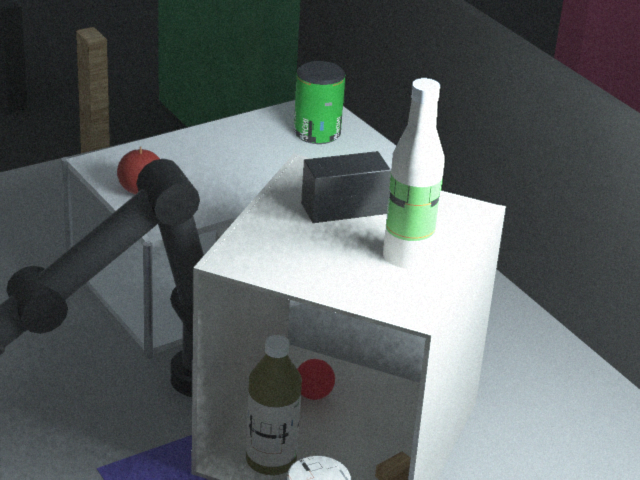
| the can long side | 0.13 m |
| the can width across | 0.07 m |
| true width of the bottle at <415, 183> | 0.06 m |
